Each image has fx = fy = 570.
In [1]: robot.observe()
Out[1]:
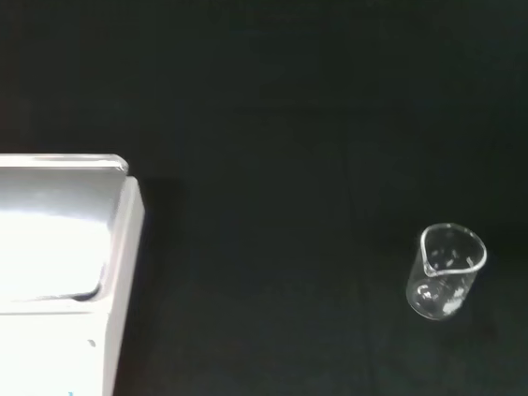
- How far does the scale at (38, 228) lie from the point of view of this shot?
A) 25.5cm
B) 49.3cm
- B
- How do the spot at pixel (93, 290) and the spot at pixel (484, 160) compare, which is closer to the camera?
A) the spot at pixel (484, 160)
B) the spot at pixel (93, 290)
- B
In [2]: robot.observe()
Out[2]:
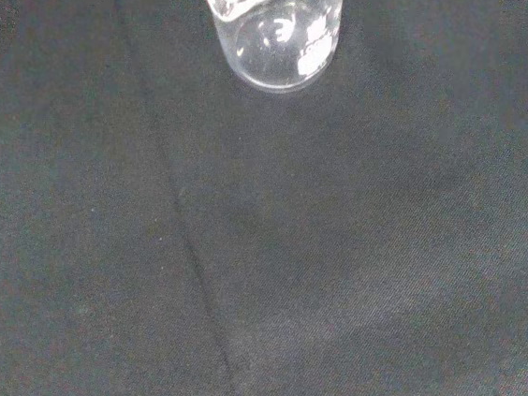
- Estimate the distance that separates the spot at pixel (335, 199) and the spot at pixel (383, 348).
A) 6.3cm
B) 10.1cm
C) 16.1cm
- A
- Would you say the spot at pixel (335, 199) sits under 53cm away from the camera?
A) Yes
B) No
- A
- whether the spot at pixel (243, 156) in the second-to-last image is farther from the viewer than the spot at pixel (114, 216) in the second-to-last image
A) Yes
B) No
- A
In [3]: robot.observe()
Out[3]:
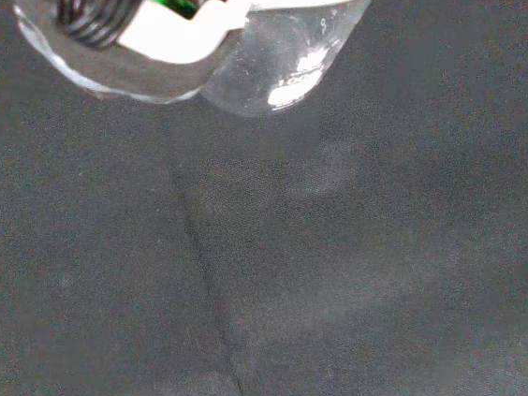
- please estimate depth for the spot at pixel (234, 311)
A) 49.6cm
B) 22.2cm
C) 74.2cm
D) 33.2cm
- B
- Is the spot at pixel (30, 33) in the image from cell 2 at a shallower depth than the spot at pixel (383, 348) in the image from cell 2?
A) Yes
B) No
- B
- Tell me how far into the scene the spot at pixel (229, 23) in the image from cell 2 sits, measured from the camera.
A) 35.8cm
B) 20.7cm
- B
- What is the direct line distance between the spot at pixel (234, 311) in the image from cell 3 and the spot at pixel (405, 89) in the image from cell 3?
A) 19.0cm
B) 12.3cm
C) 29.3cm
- B
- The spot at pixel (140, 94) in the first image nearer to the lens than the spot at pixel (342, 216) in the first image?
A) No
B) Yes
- A
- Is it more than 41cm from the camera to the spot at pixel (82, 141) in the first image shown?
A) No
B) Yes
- B
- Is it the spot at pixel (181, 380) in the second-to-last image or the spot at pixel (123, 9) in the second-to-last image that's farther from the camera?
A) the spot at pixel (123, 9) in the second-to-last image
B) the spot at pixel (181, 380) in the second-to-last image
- A
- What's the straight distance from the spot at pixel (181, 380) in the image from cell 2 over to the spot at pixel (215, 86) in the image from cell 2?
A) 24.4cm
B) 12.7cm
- B
